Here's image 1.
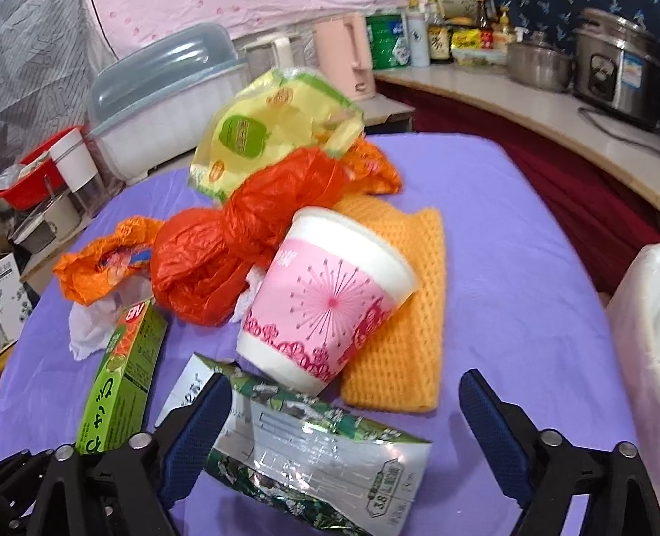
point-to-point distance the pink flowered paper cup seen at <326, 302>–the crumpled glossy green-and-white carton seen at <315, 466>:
0.073 m.
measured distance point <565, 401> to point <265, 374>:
0.170 m.
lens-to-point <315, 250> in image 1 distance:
0.151 m.
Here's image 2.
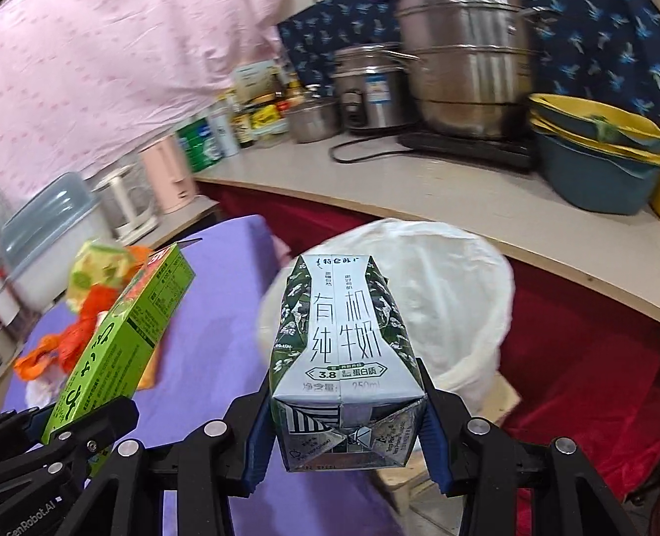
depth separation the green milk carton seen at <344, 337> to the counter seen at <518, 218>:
0.225 m.
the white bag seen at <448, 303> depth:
0.362 m.
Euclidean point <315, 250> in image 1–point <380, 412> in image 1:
0.092 m.
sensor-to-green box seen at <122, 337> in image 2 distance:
0.129 m.
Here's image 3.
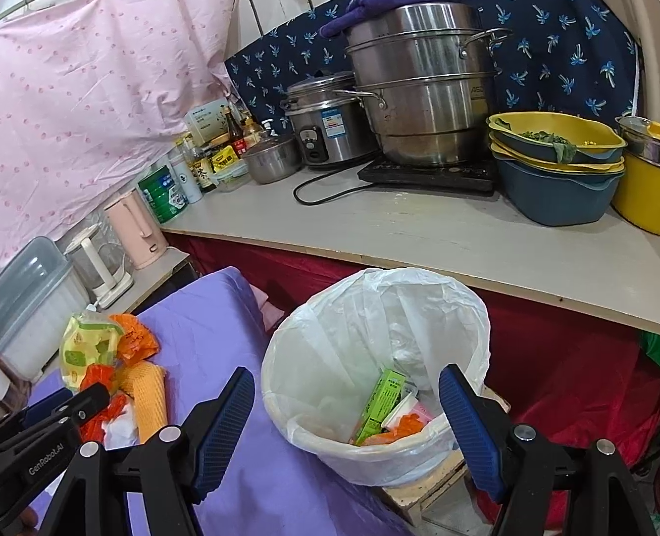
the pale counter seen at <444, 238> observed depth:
0.415 m.
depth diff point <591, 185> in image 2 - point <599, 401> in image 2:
-0.044 m.
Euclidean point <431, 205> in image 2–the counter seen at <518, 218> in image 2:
0.120 m.
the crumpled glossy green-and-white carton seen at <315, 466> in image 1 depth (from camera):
0.099 m.
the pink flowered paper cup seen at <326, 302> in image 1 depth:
0.141 m.
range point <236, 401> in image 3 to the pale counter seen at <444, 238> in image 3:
0.385 m.
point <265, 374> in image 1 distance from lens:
0.134 m.
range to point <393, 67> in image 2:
0.635 m.
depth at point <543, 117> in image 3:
0.411 m.
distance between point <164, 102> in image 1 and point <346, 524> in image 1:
0.708 m.
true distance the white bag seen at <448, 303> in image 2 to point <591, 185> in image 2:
0.260 m.
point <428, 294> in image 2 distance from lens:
0.388 m.
